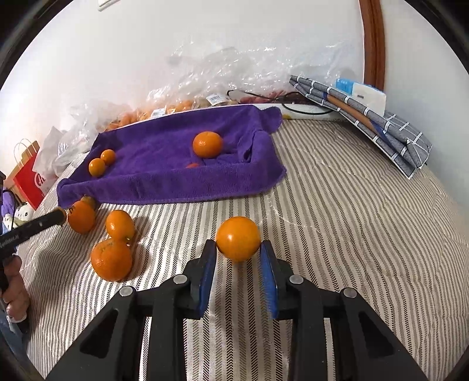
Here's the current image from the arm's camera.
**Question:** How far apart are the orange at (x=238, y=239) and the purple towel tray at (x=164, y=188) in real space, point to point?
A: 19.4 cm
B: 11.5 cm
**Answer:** B

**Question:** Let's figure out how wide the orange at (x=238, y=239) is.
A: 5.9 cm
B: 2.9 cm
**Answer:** B

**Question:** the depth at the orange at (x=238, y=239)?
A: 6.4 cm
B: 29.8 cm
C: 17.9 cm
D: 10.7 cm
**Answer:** D

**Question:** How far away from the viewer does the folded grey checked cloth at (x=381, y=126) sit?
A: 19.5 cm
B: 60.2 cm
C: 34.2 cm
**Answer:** A

